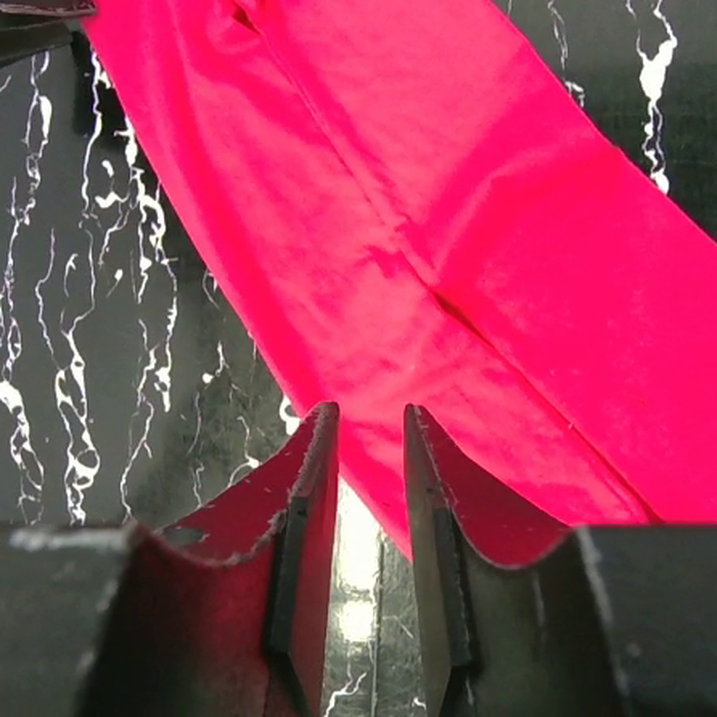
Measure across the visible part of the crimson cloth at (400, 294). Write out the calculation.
Real size ≈ 21.0 cm
Endpoints: (294, 400), (585, 114)
Size in pixels = √((585 - 294)² + (400 - 114)²) = 408 px
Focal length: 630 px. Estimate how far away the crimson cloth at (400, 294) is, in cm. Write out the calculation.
Distance = focal length × real size / size in pixels = 630 × 21.0 / 408 = 32.4 cm
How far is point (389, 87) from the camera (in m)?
0.333
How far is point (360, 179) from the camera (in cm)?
33.9
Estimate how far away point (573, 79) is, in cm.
30.8
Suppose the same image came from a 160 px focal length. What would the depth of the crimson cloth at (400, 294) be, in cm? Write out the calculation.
Distance = focal length × real size / size in pixels = 160 × 21.0 / 408 = 8.2 cm
